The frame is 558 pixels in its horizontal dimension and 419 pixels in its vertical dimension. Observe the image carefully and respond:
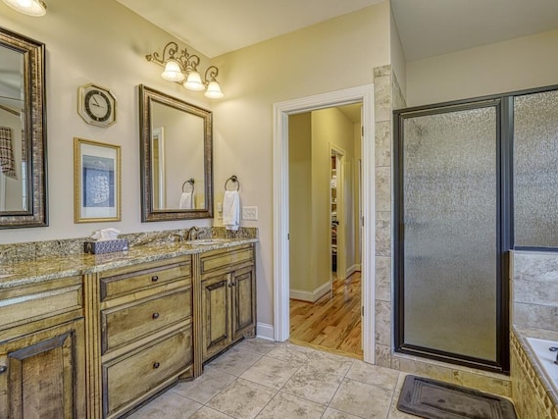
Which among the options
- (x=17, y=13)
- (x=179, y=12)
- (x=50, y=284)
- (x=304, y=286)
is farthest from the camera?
(x=304, y=286)

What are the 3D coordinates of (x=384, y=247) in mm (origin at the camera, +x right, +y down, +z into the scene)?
(801, 288, 2185)

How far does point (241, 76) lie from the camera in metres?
2.87

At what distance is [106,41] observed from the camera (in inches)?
85.7

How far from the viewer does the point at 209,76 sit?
9.71 feet

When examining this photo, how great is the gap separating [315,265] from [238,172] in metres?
1.68

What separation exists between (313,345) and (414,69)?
3.04 meters

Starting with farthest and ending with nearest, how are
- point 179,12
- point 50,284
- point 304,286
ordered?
point 304,286, point 179,12, point 50,284

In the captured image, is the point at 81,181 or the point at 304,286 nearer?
the point at 81,181

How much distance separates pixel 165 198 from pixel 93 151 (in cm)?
64

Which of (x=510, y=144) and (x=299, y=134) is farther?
(x=299, y=134)

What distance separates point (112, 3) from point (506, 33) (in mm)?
3329

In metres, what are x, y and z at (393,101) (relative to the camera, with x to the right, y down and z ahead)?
(0.91, -0.85, 2.28)

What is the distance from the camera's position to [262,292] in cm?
277

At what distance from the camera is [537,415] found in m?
1.29

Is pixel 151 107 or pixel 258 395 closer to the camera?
pixel 258 395

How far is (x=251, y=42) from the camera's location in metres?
2.78

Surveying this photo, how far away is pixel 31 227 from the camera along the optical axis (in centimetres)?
178

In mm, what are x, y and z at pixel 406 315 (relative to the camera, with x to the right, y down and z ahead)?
(979, 810, 2213)

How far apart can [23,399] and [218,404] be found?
3.21 feet

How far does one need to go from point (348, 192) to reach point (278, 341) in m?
3.20

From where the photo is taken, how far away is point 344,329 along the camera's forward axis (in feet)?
9.65

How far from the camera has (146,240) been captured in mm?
2402
